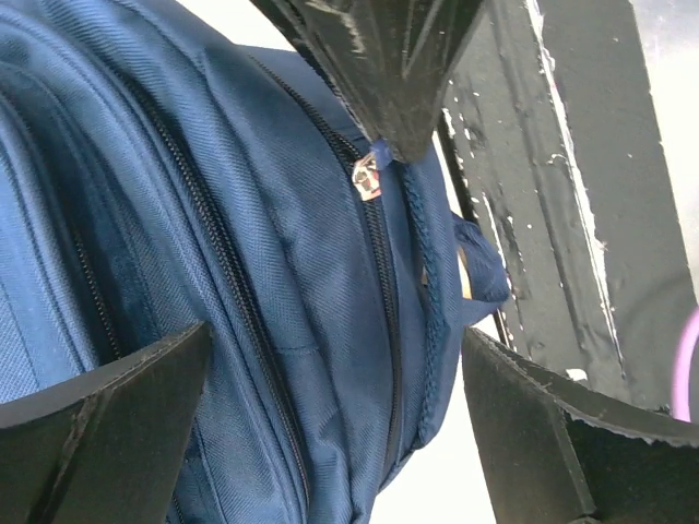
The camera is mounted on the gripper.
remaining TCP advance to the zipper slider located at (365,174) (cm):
4.0
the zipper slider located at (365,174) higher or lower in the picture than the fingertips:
higher
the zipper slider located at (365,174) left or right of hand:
right
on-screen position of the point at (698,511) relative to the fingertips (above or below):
below
